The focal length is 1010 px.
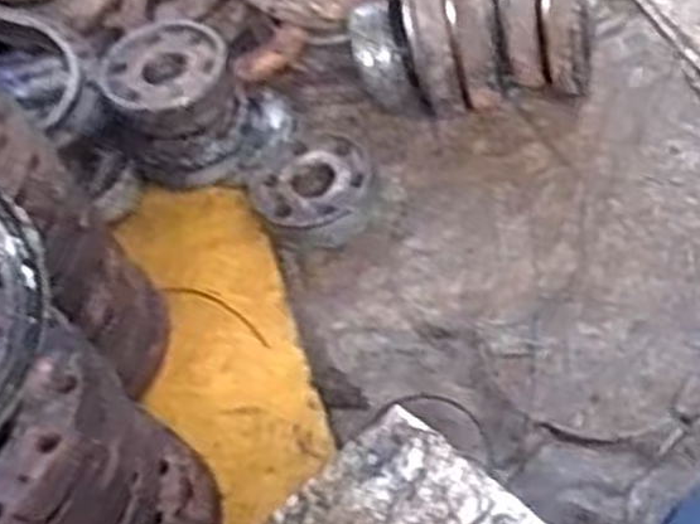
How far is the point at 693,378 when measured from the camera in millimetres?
854

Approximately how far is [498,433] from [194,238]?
38.2cm

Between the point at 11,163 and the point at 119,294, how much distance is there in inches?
6.78

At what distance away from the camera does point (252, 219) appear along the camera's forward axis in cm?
105.1

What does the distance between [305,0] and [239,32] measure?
0.131 meters

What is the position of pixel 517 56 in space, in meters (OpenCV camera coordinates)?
(0.166, -0.204, 0.986)

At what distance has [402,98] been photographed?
1049 mm

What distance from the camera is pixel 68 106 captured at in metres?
1.027

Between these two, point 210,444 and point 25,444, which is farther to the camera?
point 210,444

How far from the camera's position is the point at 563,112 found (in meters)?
1.051

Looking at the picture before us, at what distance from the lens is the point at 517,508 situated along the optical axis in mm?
830

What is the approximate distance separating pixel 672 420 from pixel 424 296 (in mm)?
261

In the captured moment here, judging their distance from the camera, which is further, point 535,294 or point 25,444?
point 535,294

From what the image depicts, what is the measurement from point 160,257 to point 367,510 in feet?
1.236

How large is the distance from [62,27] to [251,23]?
19.6cm

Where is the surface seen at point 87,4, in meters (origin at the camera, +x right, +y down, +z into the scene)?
(-0.266, -0.271, 1.132)

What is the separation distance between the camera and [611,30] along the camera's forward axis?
1.099 m

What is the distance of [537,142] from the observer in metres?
1.033

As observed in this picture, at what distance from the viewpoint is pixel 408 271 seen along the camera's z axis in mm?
981

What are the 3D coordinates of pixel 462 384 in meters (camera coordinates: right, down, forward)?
(0.102, 0.111, 0.915)
